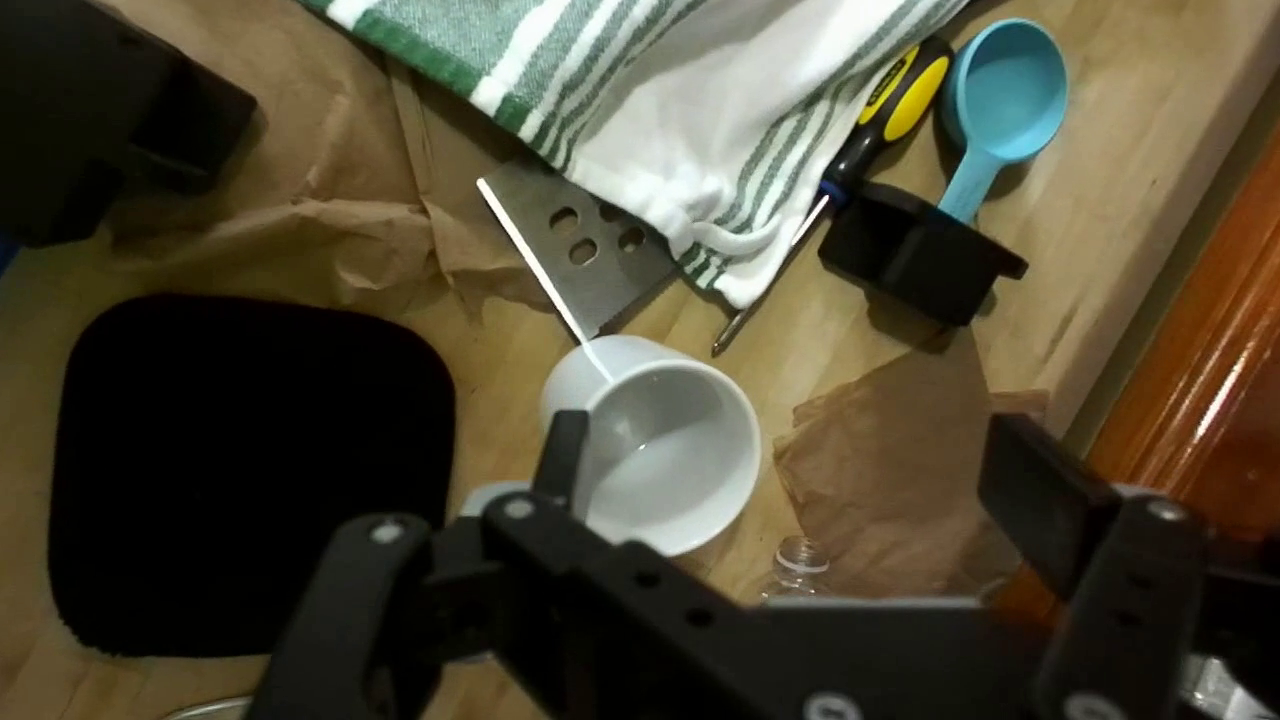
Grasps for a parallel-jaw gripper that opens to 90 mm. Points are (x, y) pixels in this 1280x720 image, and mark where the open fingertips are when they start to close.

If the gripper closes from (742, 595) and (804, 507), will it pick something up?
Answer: No

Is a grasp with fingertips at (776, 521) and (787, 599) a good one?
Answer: Yes

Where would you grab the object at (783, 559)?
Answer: [[753, 568], [831, 559]]

